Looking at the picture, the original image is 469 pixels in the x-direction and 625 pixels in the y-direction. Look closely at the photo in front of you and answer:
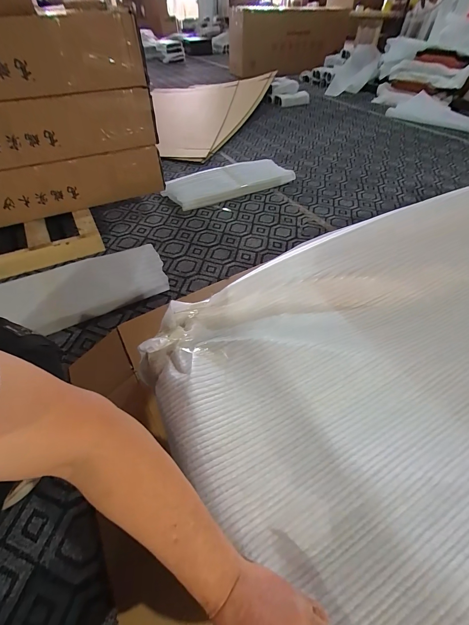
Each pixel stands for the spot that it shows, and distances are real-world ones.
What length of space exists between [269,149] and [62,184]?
144.4 centimetres

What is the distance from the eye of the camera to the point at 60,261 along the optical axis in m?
1.160

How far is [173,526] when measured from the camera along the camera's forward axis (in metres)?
0.298

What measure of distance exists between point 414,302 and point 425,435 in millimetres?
367

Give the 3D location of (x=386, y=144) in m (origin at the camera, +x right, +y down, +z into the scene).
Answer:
(1.096, -1.217, 2.046)

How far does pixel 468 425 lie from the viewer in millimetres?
470

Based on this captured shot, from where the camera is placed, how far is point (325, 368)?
0.550 meters

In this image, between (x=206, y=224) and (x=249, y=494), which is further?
(x=206, y=224)

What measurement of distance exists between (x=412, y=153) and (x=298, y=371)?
2.104 metres

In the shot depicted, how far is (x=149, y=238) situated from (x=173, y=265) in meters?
0.241

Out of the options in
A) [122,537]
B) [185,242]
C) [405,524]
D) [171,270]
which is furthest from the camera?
[185,242]

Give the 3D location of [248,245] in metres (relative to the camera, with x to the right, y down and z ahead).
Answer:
(0.063, -0.301, 1.280)

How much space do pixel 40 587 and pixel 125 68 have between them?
1.640m

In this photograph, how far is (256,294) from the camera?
0.658 metres

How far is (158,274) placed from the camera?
3.427 ft

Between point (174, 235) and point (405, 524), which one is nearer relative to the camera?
point (405, 524)

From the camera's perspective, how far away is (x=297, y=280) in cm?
67.4

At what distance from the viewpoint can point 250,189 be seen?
1.601m

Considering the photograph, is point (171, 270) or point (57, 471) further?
point (171, 270)

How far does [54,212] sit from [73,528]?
1.215 m

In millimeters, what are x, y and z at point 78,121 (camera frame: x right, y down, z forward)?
(-628, -771, 1140)

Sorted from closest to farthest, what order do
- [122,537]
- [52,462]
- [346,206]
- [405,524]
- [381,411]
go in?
1. [52,462]
2. [405,524]
3. [381,411]
4. [122,537]
5. [346,206]

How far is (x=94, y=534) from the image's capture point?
0.586m
